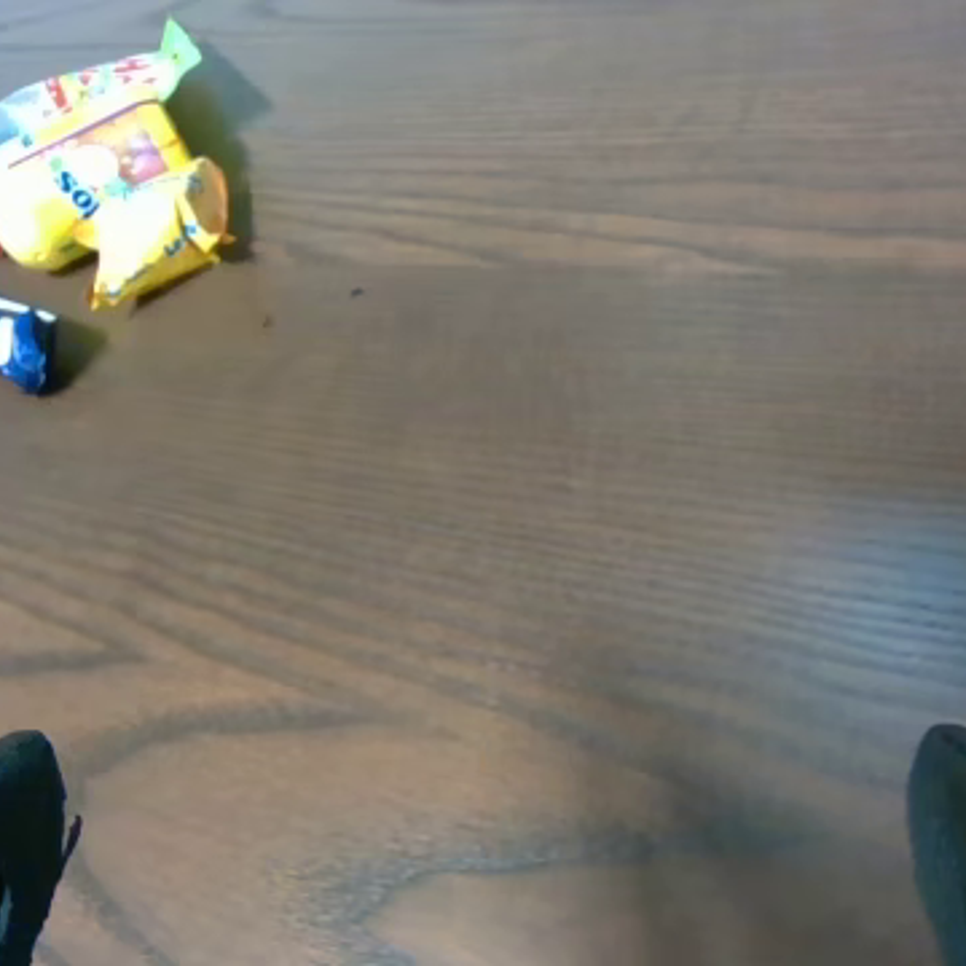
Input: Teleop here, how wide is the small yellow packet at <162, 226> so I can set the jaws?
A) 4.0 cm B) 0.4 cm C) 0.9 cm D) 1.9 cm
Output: A) 4.0 cm
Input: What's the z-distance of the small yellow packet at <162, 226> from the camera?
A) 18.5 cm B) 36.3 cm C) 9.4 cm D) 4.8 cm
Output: B) 36.3 cm
